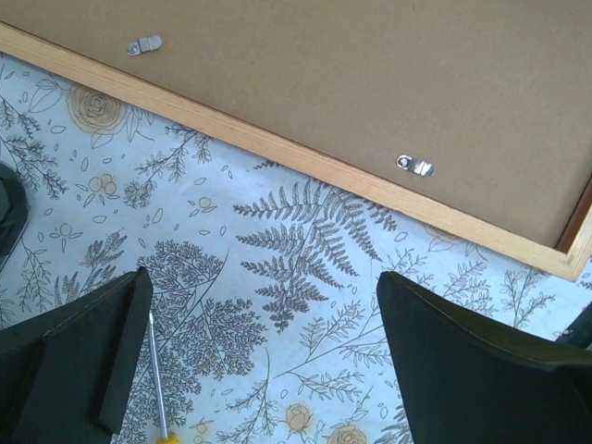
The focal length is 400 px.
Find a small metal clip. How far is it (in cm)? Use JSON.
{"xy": [413, 166], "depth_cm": 24.4}
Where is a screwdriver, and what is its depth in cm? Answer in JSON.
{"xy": [160, 412], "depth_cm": 27.0}
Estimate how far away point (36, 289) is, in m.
0.266
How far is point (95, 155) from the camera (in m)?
0.255
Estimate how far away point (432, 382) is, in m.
0.101
